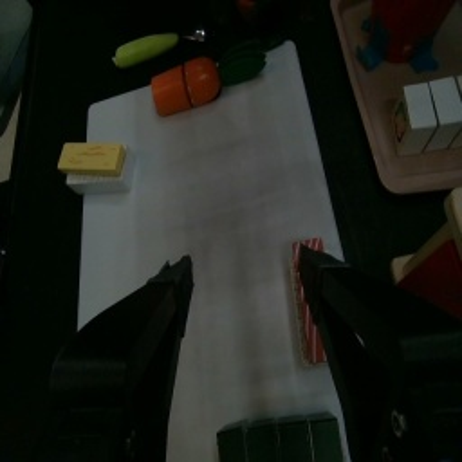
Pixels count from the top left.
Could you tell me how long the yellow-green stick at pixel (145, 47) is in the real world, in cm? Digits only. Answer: 8.6
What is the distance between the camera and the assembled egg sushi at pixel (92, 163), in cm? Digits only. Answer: 29.3
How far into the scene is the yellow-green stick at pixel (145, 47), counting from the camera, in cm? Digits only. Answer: 35.4
